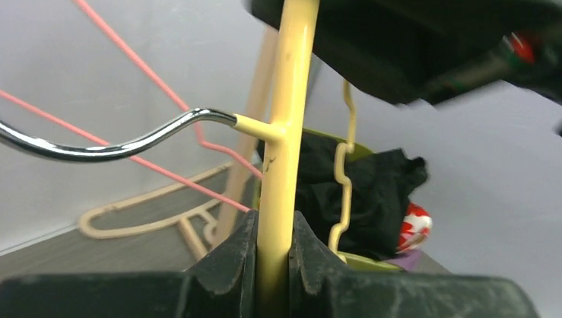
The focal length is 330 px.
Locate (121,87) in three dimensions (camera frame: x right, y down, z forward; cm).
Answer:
(-26.1, -11.7, 53.4)

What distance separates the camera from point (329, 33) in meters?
0.125

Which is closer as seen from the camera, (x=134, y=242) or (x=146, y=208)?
(x=134, y=242)

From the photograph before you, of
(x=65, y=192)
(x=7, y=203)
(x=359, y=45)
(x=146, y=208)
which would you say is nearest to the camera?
(x=359, y=45)

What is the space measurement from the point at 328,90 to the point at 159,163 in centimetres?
48.1

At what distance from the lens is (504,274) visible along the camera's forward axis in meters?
0.723

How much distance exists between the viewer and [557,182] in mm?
629

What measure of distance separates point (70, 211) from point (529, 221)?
0.897 m

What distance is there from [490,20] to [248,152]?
0.345 metres

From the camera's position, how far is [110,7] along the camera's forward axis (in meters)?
0.461

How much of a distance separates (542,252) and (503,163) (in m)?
0.201

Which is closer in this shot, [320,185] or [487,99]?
[320,185]

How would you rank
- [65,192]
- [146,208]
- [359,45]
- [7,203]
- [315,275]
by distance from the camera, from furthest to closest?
1. [146,208]
2. [65,192]
3. [7,203]
4. [359,45]
5. [315,275]

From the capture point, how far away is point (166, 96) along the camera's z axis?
0.609 metres

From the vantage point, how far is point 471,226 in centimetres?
74.6

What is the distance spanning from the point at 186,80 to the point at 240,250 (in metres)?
0.578

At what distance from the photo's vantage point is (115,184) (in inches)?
24.59

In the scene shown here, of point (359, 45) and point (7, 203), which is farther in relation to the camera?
point (7, 203)

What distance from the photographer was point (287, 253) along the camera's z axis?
0.099 meters

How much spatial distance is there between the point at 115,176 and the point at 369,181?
18.97 inches

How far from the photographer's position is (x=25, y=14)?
39.6cm

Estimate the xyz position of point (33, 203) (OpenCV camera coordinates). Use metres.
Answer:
(-0.402, 0.072, 0.521)

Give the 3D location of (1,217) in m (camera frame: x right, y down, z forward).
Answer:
(-0.432, 0.091, 0.494)
